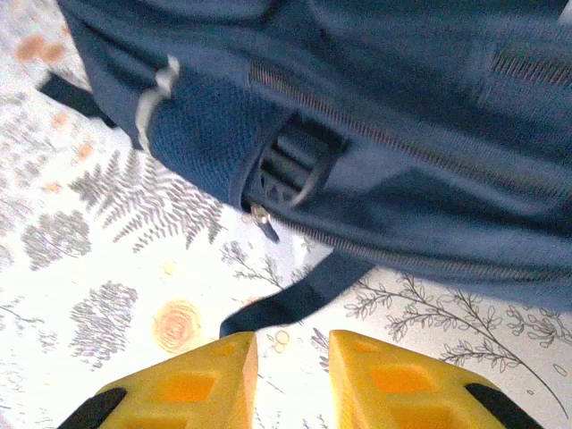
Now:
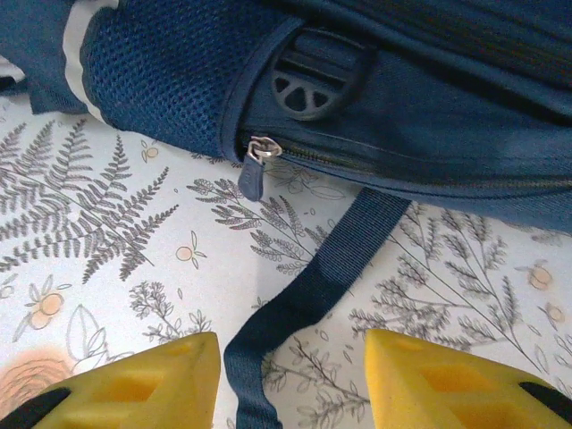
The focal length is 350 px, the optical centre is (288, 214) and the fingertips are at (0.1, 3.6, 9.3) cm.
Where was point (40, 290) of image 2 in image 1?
[162, 261]
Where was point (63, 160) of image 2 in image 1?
[150, 170]
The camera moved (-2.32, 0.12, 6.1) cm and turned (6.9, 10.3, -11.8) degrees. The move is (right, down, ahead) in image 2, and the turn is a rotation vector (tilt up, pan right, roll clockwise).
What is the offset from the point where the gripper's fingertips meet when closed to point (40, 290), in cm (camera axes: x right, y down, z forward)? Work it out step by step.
Match in image 1: (162, 261)
Lens distortion: small, but the shift is too small to rely on once the turn is undone
Depth by eye ≈ 17.2 cm
Right of the camera ≈ -12.4 cm
Down from the camera ≈ 3.8 cm
From the fingertips = (right, down, depth) - fingertips = (-12.4, 3.8, 17.2) - (0.1, 3.6, 9.3) = (-12.5, 0.2, 7.9) cm
Between the fingers? no
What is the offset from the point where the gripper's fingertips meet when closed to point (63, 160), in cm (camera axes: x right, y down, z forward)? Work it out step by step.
Match in image 1: (150, 170)
Lens distortion: small
With the camera's turn undone = (150, 170) rotated by (-6.9, -10.3, 11.8) degrees = (83, 174)
Parallax in x = 83 - 63 = 20 px
Pixels from centre = 83 - 288 = -205 px
Depth = (focal length * move right - pixels from centre * move ahead) / parallax = (350 * (-2.32) - (-205) * 6.1) / 20 = (-812 - (-1250.5)) / 20 = 438.5 / 20 = 21.9 cm
Right of the camera = (x - centre x) * depth / focal length = (63 - 288) * 21.9 / 350 = -14.1 cm
Down from the camera = (y - centre y) * depth / focal length = (160 - 214) * 21.9 / 350 = -3.4 cm
From the fingertips = (right, down, depth) - fingertips = (-14.1, -3.4, 21.9) - (0.1, 3.6, 9.3) = (-14.2, -7.0, 12.6) cm
Between the fingers? no
